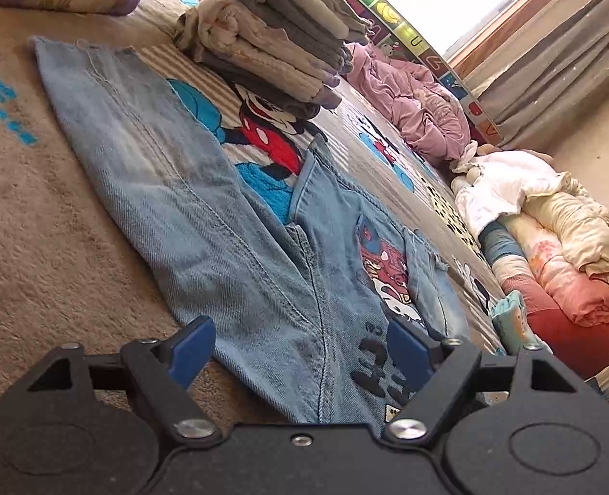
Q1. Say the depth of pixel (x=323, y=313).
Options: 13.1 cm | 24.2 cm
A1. 24.2 cm

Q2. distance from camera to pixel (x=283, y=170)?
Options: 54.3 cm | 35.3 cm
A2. 35.3 cm

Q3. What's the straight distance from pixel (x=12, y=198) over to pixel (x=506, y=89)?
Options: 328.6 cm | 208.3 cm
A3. 208.3 cm

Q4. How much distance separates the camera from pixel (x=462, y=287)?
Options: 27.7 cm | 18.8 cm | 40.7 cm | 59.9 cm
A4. 59.9 cm

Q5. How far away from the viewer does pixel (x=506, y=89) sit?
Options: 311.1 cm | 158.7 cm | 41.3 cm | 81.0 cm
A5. 158.7 cm

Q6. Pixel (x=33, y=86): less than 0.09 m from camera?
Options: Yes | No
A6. No

